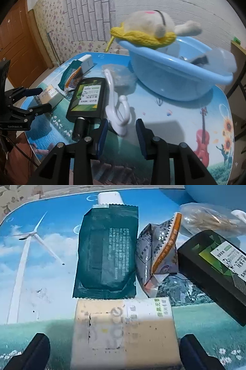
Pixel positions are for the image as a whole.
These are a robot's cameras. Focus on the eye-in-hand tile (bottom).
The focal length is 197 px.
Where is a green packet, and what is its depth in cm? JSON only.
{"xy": [106, 254], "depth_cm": 15.6}
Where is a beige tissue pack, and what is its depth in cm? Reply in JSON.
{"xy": [125, 338], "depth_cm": 10.8}
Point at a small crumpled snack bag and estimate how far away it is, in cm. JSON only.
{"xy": [159, 254], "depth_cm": 14.1}
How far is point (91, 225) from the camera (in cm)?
16.2
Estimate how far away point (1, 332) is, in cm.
13.4
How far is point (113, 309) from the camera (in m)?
0.120
